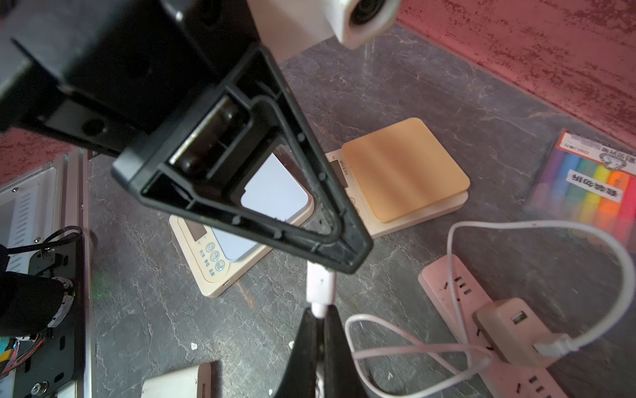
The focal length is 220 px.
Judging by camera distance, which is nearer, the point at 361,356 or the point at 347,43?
the point at 347,43

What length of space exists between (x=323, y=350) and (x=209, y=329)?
0.249 meters

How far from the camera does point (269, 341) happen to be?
0.250 meters

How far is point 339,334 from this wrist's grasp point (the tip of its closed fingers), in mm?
21

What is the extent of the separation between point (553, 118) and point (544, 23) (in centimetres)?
13.3

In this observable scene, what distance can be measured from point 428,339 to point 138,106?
0.289 m

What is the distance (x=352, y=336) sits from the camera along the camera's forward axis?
0.242 metres

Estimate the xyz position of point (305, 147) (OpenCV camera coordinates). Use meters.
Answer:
(-0.003, -0.016, 0.082)

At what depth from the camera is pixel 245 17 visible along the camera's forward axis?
0.224ft

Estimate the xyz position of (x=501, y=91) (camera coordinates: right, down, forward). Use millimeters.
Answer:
(316, -163, 375)

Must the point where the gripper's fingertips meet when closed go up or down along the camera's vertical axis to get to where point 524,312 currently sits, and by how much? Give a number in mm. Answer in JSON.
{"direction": "down", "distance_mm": 34}

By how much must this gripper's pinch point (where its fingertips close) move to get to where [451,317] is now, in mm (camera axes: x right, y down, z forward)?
(133, 59, 120)

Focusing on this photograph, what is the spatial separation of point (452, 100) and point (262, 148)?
404 millimetres

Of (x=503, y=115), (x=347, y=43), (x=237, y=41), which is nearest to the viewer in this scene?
(x=237, y=41)

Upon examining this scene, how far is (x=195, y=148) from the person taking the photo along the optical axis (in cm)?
7.5

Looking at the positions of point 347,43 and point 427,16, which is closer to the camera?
point 347,43

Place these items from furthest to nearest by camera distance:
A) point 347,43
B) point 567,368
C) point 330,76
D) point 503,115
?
1. point 330,76
2. point 503,115
3. point 567,368
4. point 347,43

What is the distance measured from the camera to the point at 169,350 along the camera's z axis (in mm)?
260

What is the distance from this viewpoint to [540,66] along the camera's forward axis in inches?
14.17

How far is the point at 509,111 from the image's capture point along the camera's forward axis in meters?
0.353

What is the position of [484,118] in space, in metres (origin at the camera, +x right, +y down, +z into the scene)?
(0.272, -0.113, 0.354)

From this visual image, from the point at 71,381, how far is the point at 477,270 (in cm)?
47.9

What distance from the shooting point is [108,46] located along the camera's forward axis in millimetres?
54

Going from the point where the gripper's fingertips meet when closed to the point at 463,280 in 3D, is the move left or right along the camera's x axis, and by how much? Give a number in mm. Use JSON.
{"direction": "right", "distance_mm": 153}

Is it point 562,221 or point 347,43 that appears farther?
point 562,221

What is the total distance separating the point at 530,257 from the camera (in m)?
0.254

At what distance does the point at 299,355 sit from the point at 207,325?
0.835 ft
